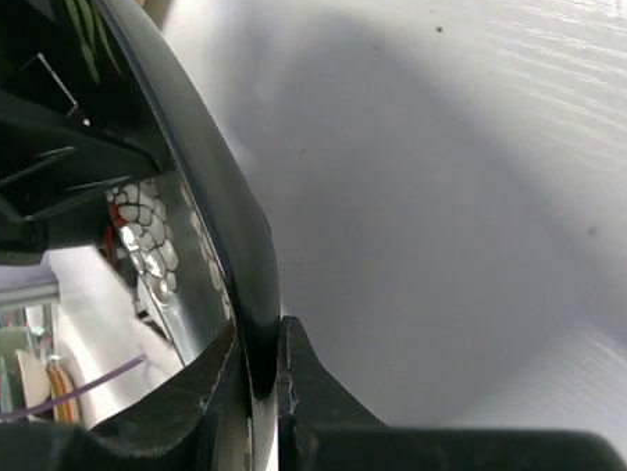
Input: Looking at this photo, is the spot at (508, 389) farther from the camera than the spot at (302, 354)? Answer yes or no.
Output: yes
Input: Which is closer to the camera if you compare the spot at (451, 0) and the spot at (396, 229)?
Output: spot at (451, 0)
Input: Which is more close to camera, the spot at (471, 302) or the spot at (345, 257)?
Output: spot at (471, 302)
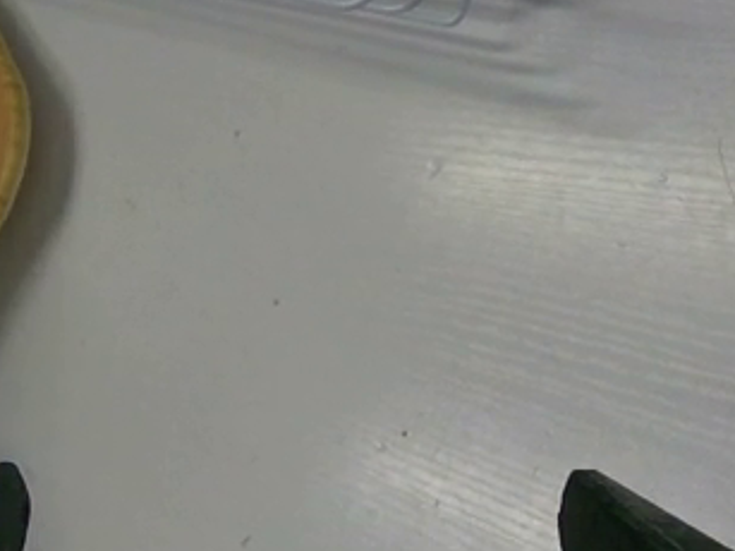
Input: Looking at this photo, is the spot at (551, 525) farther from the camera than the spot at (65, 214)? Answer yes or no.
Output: no
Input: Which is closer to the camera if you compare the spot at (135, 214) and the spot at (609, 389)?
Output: spot at (609, 389)
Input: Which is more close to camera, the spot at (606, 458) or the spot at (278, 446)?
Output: spot at (606, 458)
